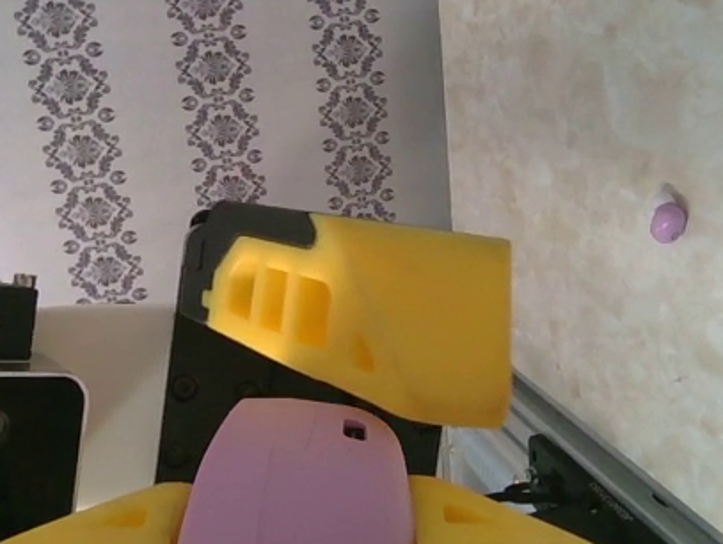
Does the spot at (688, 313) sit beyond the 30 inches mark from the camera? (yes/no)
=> no
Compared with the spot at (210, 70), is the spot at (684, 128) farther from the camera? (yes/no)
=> no
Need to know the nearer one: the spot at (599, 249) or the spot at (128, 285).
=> the spot at (599, 249)
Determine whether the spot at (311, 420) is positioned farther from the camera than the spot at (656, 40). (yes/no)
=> no
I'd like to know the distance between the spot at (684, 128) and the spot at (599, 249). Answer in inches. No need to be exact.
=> about 4 inches
